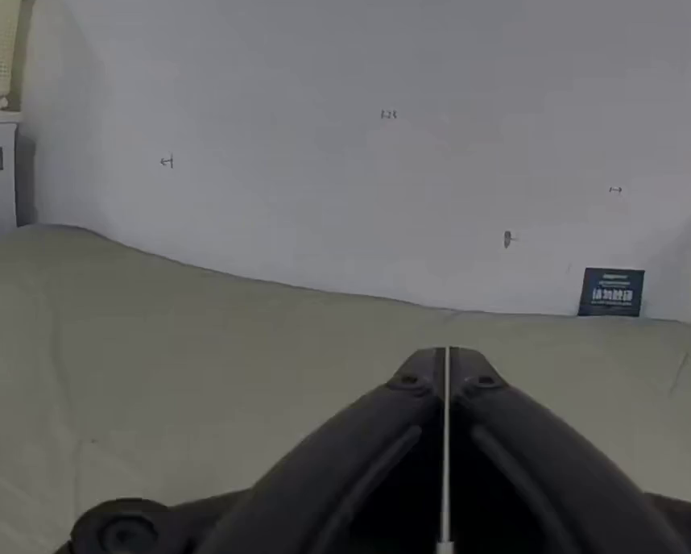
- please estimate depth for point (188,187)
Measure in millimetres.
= 1271
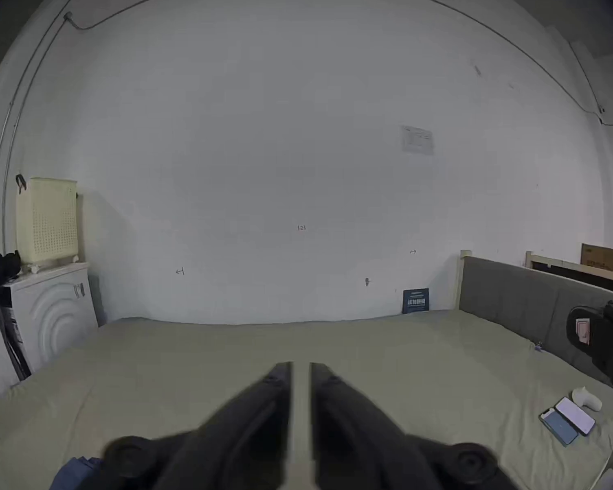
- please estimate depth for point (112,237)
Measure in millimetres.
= 1025
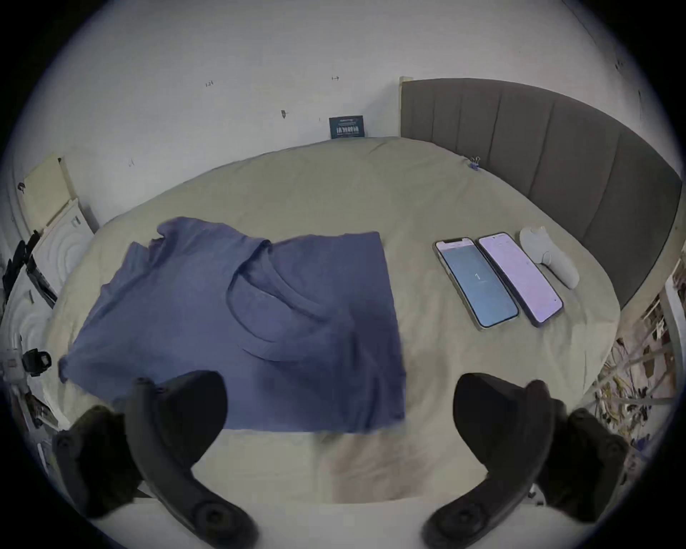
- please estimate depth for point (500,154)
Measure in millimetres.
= 353
